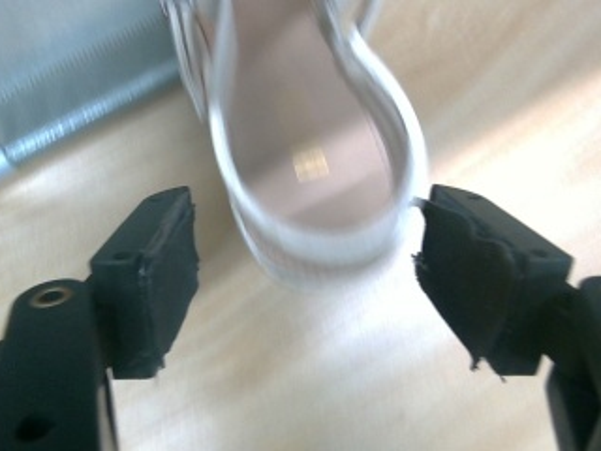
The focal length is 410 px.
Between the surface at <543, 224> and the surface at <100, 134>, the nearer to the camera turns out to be the surface at <100, 134>.
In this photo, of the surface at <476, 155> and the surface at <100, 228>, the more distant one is the surface at <476, 155>.
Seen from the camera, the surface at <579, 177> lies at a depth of 20.4 cm.
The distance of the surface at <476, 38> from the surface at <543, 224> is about 9.5 cm.
